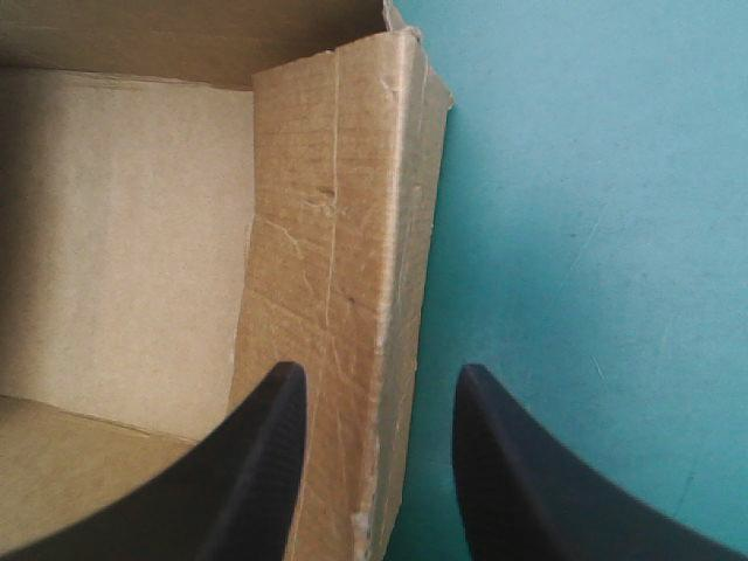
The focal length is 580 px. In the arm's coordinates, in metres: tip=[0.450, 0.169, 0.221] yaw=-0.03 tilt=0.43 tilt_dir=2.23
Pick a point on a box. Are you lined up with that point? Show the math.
Box: pixel (175, 262)
Spot straight below the gripper: (462, 314)
Error right in the image ≈ -0.144 m
Error up in the image ≈ 0.019 m
Image right, in the arm's axes = (cos(yaw), sin(yaw)) = (cos(-0.03), sin(-0.03)) = (1.000, -0.030)
Image up, in the arm's axes = (-sin(yaw), cos(yaw)) = (0.030, 1.000)
Move = error right × image right + error up × image up = -0.144 × (1.000, -0.030) + 0.019 × (0.030, 1.000) = (-0.143, 0.023) m
New position = tip + move = (0.450, 0.169) + (-0.143, 0.023) = (0.307, 0.192) m
Distance to move = √((-0.143)² + 0.023²) = 0.145 m
Lined up (within 0.02 m)? 0.145 ≥ 0.02, so no
